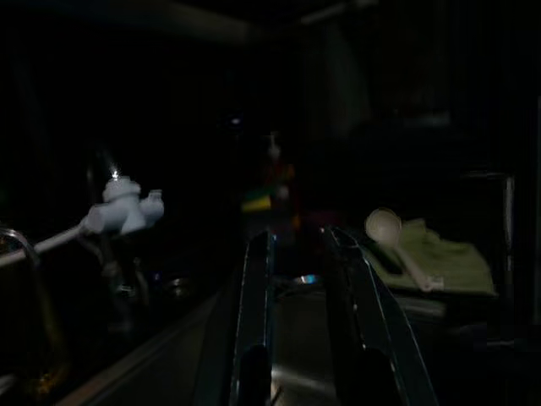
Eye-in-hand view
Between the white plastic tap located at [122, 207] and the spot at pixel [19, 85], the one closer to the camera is the white plastic tap located at [122, 207].
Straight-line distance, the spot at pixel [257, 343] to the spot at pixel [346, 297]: 0.022 meters.
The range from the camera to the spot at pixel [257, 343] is 0.066 meters.
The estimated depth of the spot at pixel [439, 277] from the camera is 0.579 meters.
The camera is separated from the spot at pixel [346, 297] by 0.076 meters.
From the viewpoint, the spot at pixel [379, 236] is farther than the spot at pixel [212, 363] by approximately 0.687 meters.
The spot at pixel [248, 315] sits 0.071 meters from the camera.
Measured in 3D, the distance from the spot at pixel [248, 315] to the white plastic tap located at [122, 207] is 0.345 meters.
